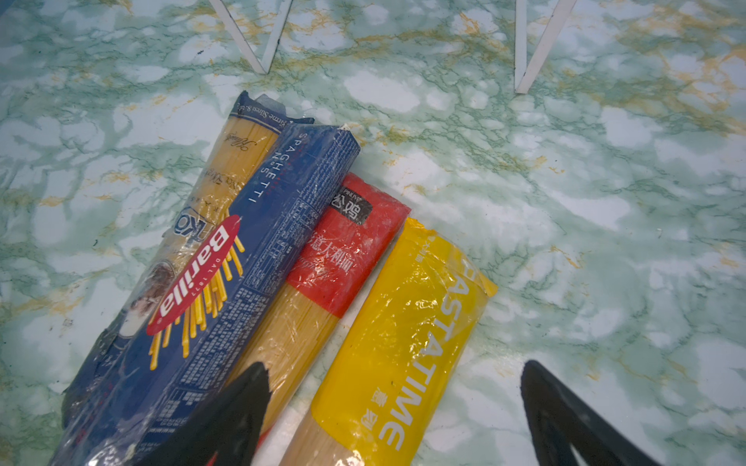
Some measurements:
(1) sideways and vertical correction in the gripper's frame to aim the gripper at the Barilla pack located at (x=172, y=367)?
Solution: 12.5 cm left / 4.7 cm down
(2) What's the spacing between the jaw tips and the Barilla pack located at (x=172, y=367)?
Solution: 13.9 cm
